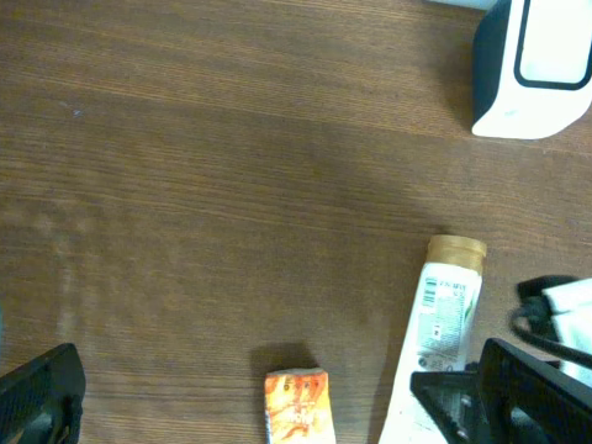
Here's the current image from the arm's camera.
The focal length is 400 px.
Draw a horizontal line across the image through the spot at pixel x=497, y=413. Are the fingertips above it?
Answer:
yes
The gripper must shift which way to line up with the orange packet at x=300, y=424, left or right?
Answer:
right
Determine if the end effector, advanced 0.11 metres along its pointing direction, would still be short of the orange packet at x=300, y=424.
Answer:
yes
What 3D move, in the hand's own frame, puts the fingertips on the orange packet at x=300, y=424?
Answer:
right by 0.014 metres, down by 0.220 metres, forward by 0.150 metres
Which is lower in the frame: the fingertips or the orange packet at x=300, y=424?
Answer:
the orange packet at x=300, y=424
